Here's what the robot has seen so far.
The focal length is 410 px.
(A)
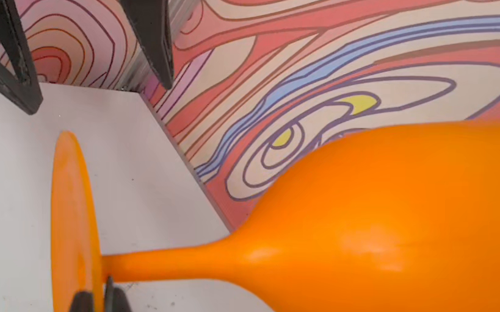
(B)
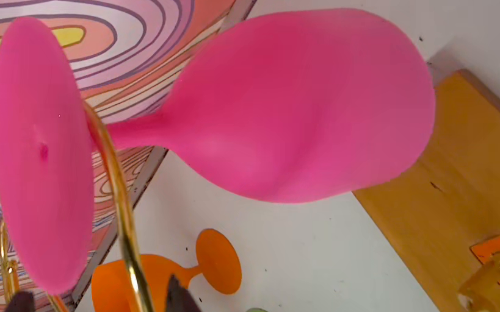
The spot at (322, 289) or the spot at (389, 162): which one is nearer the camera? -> The spot at (389, 162).
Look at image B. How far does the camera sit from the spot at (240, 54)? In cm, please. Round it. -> Looks like 17 centimeters.
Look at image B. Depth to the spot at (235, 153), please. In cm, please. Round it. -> It's roughly 16 centimeters from the lens.
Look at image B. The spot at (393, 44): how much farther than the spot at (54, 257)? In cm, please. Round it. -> Around 9 centimeters deeper.
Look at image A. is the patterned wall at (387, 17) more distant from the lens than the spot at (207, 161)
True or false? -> false
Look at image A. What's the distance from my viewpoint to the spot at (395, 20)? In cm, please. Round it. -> 57 centimeters from the camera.
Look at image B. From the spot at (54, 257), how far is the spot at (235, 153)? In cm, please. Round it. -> I get 8 centimeters.
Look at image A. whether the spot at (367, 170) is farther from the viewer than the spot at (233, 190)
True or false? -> false
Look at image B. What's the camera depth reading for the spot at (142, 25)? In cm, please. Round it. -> The camera is 44 centimeters from the spot at (142, 25).
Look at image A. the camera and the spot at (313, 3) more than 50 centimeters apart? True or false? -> true
